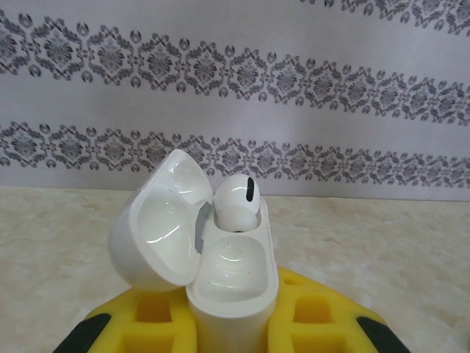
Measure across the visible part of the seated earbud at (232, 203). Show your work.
True size ≈ 1.4 cm
Edges: (214, 203), (259, 203)
Size in pixels = 259 − 214 = 45 px
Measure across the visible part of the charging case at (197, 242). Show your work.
True size ≈ 4.2 cm
Edges: (140, 187), (270, 313)
Size in pixels = √((270 − 140)² + (313 − 187)²) = 181 px
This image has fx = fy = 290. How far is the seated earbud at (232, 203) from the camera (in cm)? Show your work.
Depth = focal length × true size / size in pixels = 290 × 1.4 / 45 = 9.0 cm
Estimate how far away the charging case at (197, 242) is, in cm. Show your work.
Depth = focal length × true size / size in pixels = 290 × 4.2 / 181 = 6.7 cm
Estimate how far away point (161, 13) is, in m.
0.348
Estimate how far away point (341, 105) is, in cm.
45.7
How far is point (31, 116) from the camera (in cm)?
38.6
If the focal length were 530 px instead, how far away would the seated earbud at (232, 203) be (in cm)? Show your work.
Depth = focal length × true size / size in pixels = 530 × 1.4 / 45 = 16.5 cm
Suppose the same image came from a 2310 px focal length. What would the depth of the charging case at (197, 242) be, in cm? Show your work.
Depth = focal length × true size / size in pixels = 2310 × 4.2 / 181 = 53.6 cm
